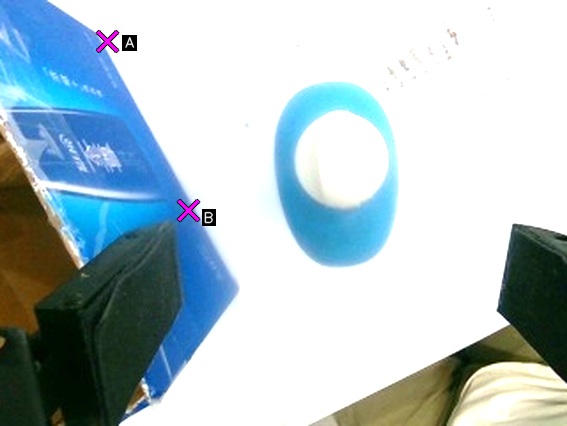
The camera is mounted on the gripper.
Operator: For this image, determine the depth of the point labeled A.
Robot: The depth is 12.7 in.
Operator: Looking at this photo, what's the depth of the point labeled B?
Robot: 12.5 in.
